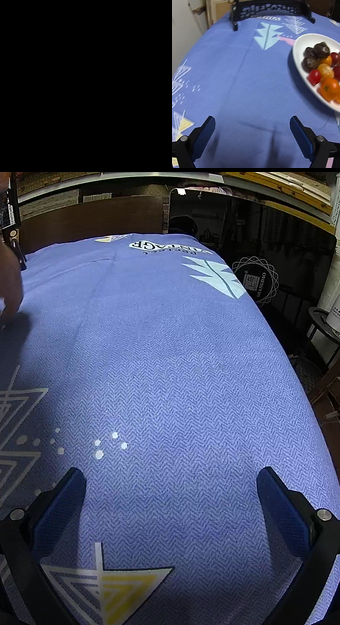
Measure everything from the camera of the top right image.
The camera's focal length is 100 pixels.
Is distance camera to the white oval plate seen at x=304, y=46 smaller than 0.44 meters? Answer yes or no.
Yes

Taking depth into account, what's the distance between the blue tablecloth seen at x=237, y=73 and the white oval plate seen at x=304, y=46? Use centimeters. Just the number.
19.5

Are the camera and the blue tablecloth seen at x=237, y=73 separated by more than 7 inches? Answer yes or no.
Yes

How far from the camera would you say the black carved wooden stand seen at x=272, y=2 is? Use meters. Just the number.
0.336

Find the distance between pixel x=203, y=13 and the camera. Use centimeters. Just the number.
103.4

